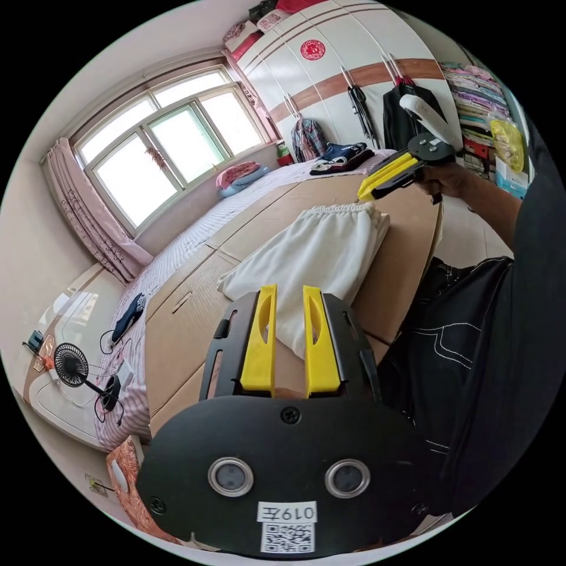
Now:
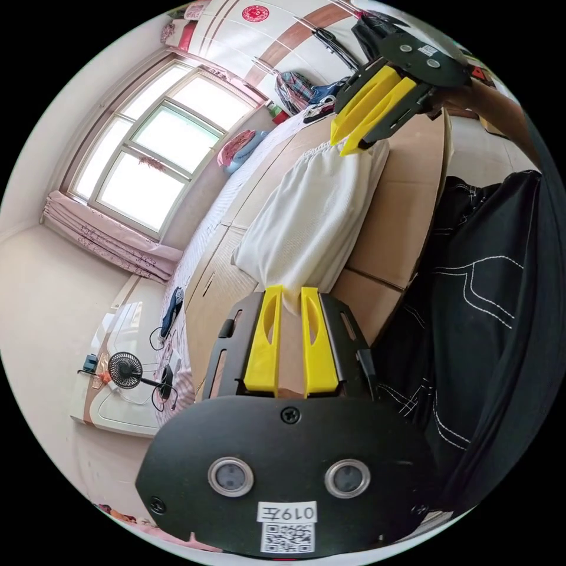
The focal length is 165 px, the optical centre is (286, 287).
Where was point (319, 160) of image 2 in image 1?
[333, 220]
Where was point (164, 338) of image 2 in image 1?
[114, 343]
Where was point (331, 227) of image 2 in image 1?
[340, 285]
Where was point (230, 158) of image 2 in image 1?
[228, 182]
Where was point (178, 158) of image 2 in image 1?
[181, 163]
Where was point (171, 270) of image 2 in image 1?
[136, 273]
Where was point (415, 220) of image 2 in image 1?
[403, 291]
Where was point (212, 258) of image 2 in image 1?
[190, 276]
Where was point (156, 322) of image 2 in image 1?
[108, 322]
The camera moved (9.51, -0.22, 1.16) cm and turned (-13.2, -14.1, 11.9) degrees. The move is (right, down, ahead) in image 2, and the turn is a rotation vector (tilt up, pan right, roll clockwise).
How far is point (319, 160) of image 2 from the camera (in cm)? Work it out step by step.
In image 1: (333, 220)
Lens distortion: too large to triangulate
Depth by eye ≈ 32.8 cm
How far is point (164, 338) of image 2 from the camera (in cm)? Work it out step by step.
In image 1: (114, 343)
Lens distortion: too large to triangulate
Depth by eye ≈ 136.4 cm
